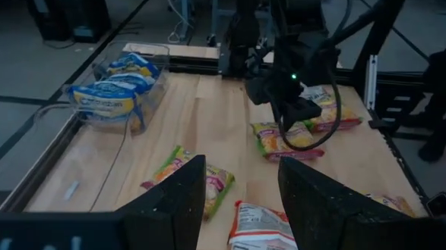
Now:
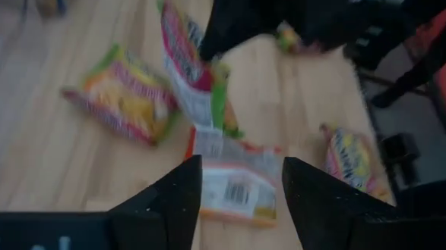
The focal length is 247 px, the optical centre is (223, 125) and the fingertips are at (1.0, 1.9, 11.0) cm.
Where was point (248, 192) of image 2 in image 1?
out of view
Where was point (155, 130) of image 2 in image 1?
[207, 208]
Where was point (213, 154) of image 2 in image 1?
[253, 223]
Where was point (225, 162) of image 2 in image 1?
[263, 229]
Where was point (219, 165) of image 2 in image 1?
[258, 232]
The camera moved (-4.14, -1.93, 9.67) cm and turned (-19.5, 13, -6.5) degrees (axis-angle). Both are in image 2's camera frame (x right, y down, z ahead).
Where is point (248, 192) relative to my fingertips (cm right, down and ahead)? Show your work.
Match in image 1: out of view, so can't triangulate
Depth by eye ≈ 29.8 cm
Right of the camera = (x - centre x) × depth / focal length = (248 - 223) × 29.8 / 247 = 3.0 cm
Down from the camera = (y - centre y) × depth / focal length = (192 - 125) × 29.8 / 247 = 8.1 cm
From the fingertips = (right, down, depth) - fingertips = (3.0, 8.1, 29.8) - (1.0, 1.9, 11.0) = (2.0, 6.2, 18.8) cm
If I closed now, would that point be between the fingertips? no
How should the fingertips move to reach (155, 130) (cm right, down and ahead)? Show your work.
Match in image 1: (207, 208)
Lens distortion: small
Corrected for the turn = (207, 208) rotated by (19.5, -13, 6.5) degrees = (146, 117)
Disparity in y = 117 - 130 = -13 px
Pixels from centre = 117 - 125 = -8 px
Depth = (focal length × move down - pixels from centre × move ahead) / disparity = (247 × (-1.93) - (-8) × 9.67) / (-13) = (-476.71 - (-77.36)) / (-13) = -399.35 / (-13) = 30.7 cm
Right of the camera = (x - centre x) × depth / focal length = (155 - 223) × 30.7 / 247 = -8.5 cm
Down from the camera = (y - centre y) × depth / focal length = (130 - 125) × 30.7 / 247 = 0.6 cm
From the fingertips = (right, down, depth) - fingertips = (-8.5, 0.6, 30.7) - (1.0, 1.9, 11.0) = (-9.5, -1.3, 19.7) cm
If I closed now, would that point be between the fingertips? no
